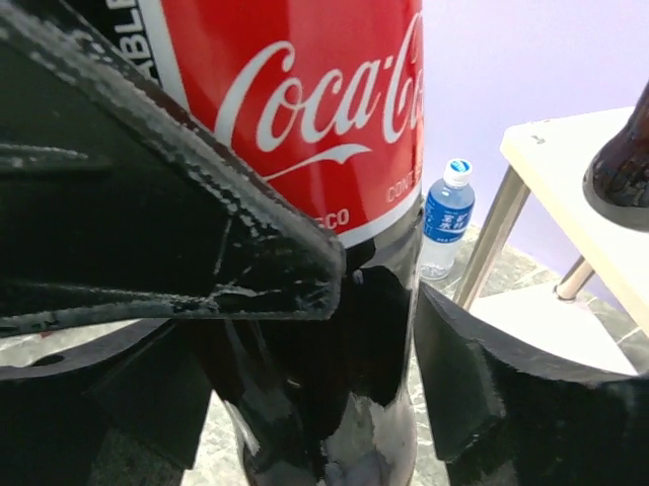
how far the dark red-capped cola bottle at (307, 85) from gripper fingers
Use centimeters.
10.1
